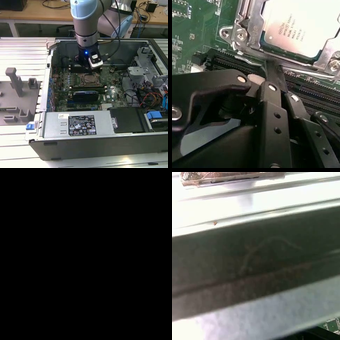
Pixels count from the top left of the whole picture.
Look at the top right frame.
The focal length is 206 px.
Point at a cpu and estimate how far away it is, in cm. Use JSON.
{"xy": [303, 15], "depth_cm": 12.9}
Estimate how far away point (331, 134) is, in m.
0.106
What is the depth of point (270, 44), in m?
0.144
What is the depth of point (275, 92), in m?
0.115
